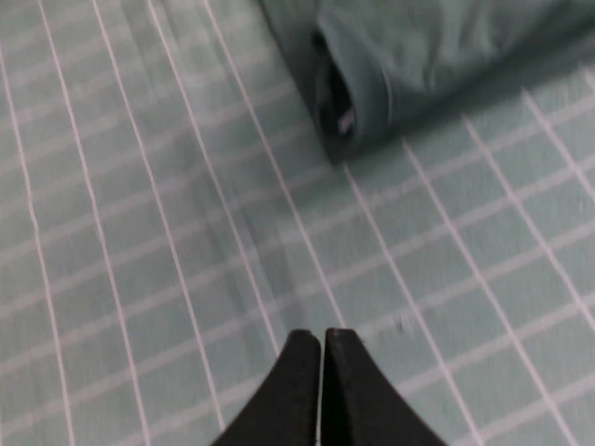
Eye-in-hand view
Prompt: How far does point (x=362, y=113) sit from point (x=582, y=65), in cm? Digits only.
Response: 18.3

Prompt: Camera-wise, point (x=576, y=413) or point (x=64, y=353), which is closer?
Response: point (x=576, y=413)

Prompt: Is it more than 14 cm from the camera to point (x=498, y=349)? Return a boolean.
Response: True

Prompt: how far between point (x=555, y=261) and point (x=558, y=234)
(Unit: cm) Digits only.
Response: 2.0

Prompt: Report the point-to-point distance between point (x=576, y=413) and point (x=64, y=353). (Unit: cm) Digits only.
Response: 32.9

Prompt: Give me the range from the camera to point (x=362, y=113). (Unit: cm) Digits only.
Response: 37.5

Prompt: 30 cm: is point (x=558, y=234) farther than that from the camera? Return a boolean.
Response: True

Prompt: closest to cam between point (x=582, y=65) and point (x=555, y=261)?
Response: point (x=555, y=261)

